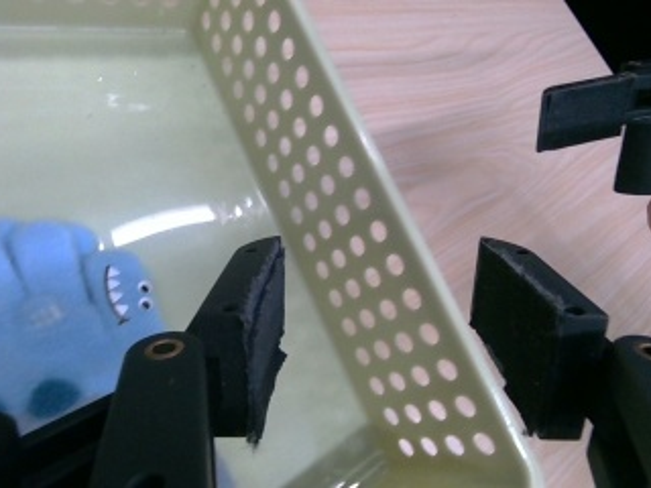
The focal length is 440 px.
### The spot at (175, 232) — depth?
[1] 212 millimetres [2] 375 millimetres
[1]

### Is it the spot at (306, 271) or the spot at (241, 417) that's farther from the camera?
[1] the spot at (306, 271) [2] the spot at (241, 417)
[1]

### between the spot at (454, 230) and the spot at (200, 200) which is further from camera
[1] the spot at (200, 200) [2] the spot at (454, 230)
[2]

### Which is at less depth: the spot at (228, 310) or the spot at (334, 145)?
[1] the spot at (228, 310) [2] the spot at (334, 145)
[1]

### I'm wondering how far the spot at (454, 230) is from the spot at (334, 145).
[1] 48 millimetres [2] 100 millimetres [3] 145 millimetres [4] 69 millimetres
[3]

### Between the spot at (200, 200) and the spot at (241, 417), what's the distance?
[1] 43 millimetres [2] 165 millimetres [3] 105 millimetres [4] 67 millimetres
[2]

